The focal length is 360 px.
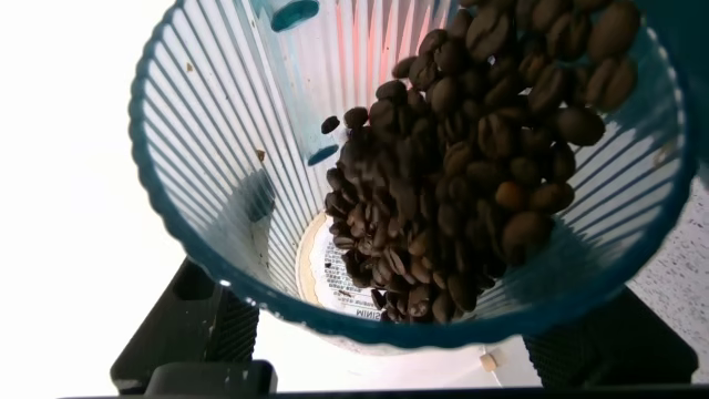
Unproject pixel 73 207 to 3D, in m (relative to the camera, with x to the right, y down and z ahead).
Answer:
(-0.309, 0.011, 0.399)

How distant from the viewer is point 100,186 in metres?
0.395

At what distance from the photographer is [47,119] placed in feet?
1.192

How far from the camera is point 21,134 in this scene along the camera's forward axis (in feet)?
1.197

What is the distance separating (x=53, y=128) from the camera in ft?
1.205

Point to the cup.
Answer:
(183,222)

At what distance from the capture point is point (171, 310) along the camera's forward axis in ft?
0.256

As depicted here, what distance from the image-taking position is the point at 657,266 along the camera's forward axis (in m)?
0.230

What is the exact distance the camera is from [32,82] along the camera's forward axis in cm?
34.9

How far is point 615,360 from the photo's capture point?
6.8 centimetres

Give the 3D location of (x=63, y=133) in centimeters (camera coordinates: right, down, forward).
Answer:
(-29.7, -6.8, 37.1)
